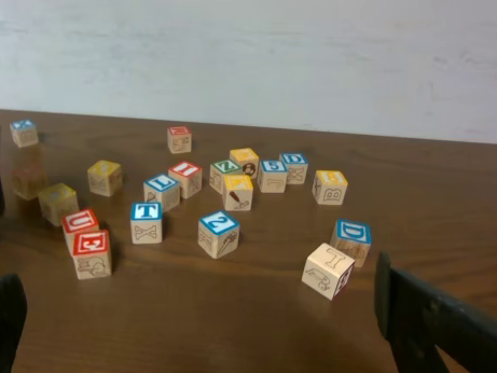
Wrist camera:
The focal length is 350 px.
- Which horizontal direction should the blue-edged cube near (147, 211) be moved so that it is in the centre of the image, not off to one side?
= right
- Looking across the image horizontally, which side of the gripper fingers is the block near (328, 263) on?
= right
